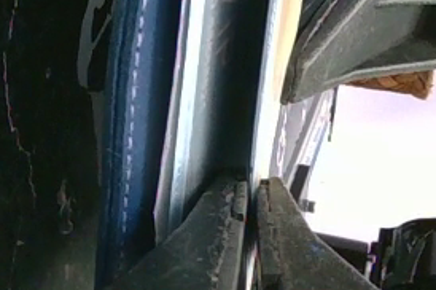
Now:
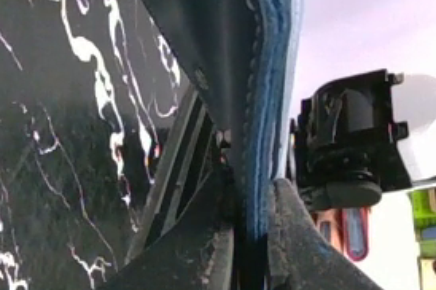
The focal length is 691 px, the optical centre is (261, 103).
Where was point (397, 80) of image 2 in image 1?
out of view
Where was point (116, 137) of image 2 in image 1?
hidden
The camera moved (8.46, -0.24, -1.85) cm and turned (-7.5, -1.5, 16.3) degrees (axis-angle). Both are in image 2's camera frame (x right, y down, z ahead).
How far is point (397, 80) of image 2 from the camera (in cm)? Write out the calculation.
Same point in image 1: out of view, so can't triangulate
Estimated depth: about 49.1 cm
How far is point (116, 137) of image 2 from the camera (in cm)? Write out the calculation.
Same point in image 1: hidden, so can't triangulate
Estimated depth: about 36.2 cm
